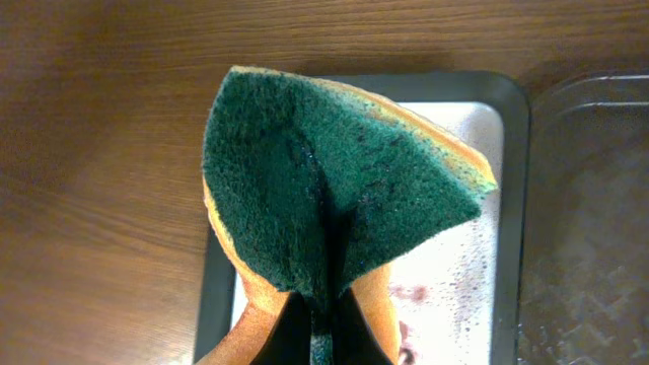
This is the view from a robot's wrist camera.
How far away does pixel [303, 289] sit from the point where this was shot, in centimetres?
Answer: Looks like 8.3 cm.
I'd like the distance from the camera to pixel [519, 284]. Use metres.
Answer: It's 0.191 m away.
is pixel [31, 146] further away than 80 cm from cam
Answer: no
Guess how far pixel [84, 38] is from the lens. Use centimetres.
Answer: Estimated at 35.4 cm.
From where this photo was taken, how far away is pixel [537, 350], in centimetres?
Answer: Roughly 19.0 cm.
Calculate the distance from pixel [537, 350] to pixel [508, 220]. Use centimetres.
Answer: I'd say 7.7 cm.
